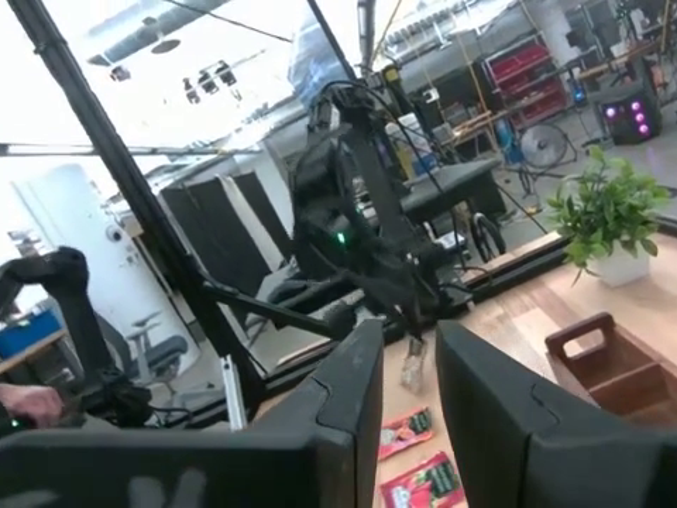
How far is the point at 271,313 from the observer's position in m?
0.810

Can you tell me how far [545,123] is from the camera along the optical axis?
424.0cm

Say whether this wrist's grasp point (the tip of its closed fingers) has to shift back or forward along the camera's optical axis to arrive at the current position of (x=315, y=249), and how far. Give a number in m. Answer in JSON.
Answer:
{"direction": "forward", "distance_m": 0.430}

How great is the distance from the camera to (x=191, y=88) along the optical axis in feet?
13.882

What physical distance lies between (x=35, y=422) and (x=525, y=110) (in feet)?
14.746

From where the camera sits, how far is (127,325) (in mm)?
3822

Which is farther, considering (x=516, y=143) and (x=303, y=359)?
(x=516, y=143)

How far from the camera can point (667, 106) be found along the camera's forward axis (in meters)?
3.945

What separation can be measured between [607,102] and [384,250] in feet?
14.547

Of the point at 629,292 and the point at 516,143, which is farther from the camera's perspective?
the point at 516,143

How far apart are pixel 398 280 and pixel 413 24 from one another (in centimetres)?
421.3

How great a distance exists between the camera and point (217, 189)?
4449 mm

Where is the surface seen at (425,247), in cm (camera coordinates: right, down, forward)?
(11.9, -0.9, 62.0)

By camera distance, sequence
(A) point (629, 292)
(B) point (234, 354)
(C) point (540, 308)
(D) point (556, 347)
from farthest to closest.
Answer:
(B) point (234, 354) → (C) point (540, 308) → (A) point (629, 292) → (D) point (556, 347)

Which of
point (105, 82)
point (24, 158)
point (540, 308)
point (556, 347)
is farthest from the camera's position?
point (105, 82)

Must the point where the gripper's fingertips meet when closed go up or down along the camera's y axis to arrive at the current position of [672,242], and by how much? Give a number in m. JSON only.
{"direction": "up", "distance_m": 0.037}

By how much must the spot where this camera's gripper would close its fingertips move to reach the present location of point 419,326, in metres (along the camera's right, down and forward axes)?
(0.096, 0.081, 0.521)

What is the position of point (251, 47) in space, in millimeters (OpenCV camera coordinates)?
(-779, -1869, 4205)

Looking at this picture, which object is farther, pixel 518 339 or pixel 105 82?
pixel 105 82

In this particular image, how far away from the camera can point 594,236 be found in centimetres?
56.0

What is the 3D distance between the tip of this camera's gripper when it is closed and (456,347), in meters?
0.020

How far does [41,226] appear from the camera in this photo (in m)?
3.767

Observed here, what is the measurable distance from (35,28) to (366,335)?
2.696ft

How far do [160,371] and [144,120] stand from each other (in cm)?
224.3

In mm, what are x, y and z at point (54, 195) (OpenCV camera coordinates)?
(-2308, -476, 3860)

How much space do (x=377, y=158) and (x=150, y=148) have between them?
4.020 metres

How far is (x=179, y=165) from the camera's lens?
14.253ft
